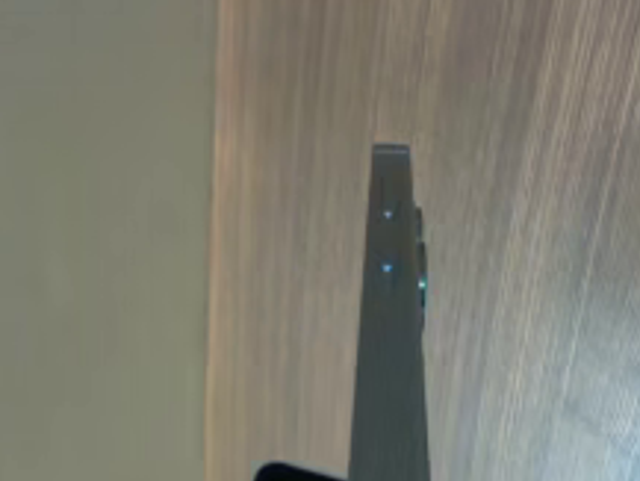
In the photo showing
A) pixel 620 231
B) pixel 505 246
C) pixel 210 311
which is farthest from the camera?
pixel 210 311

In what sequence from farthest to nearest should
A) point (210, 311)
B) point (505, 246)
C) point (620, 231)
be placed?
point (210, 311) → point (505, 246) → point (620, 231)

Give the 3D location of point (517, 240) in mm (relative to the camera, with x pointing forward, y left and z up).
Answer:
(421, -88, -1)

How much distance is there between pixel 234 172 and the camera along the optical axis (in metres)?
0.595

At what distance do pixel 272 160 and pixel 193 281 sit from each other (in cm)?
11.9

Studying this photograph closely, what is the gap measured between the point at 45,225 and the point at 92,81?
3.36 inches

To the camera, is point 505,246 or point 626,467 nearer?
point 626,467

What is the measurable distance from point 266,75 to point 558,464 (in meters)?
0.265

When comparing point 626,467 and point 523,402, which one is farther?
point 523,402

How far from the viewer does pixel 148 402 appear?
653 millimetres

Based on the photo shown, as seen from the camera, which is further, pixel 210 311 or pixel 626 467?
pixel 210 311

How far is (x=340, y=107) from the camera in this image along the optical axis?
0.500 metres

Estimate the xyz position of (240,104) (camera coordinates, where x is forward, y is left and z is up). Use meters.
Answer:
(0.572, 0.045, 0.078)

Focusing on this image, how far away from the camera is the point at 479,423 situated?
46.6 cm

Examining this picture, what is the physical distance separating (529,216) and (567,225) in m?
0.021

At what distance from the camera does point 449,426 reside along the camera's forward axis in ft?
1.592

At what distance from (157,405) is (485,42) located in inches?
14.38

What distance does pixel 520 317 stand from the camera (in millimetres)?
429

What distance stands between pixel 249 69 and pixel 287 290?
0.130 meters

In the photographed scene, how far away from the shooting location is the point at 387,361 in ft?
0.354

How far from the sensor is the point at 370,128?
0.484m

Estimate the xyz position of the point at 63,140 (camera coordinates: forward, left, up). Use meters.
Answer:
(0.538, 0.138, 0.053)

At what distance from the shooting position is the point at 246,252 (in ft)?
1.978
